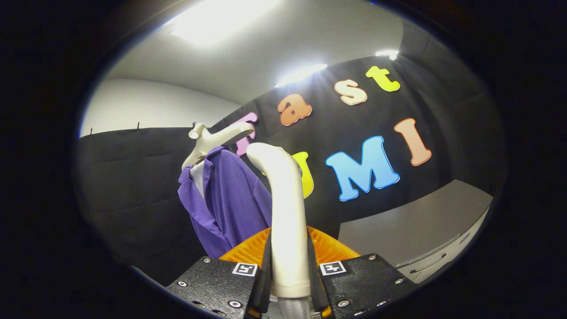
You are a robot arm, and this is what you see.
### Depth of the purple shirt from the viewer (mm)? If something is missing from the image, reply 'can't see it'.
341 millimeters

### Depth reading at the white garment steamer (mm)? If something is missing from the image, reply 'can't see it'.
117 millimeters

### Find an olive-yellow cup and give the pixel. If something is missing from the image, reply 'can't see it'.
can't see it

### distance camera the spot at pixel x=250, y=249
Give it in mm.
89 millimeters

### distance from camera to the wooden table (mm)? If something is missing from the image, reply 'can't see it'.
can't see it

